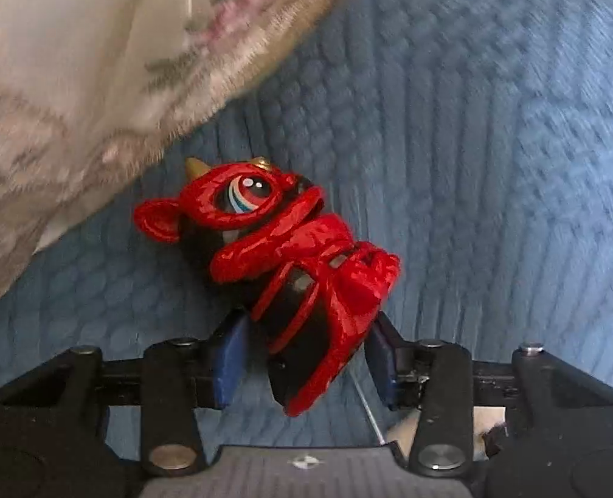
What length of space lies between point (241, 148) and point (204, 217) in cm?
8.5

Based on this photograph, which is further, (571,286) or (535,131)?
(571,286)

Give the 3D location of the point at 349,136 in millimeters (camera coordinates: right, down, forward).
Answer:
(18, -48, 189)

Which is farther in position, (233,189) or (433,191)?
(433,191)

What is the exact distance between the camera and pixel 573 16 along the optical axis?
0.403ft

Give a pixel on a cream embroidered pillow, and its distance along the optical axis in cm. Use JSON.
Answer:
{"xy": [36, 16], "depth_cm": 6.4}

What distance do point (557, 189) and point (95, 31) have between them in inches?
7.00

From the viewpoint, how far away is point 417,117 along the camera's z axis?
173 millimetres

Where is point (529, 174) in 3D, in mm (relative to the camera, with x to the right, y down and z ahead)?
(93, -30, 171)

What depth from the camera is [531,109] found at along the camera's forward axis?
6.05 inches

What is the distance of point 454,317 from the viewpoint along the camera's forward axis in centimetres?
22.9

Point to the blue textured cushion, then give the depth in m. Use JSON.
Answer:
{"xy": [583, 138], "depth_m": 0.151}

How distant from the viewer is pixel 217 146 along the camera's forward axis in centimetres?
20.2

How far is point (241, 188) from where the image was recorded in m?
0.132

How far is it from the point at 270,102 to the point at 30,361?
143 mm

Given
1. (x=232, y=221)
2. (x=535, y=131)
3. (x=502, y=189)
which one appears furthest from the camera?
(x=502, y=189)

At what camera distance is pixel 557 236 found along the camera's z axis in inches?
7.20

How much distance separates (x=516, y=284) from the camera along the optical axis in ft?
0.678
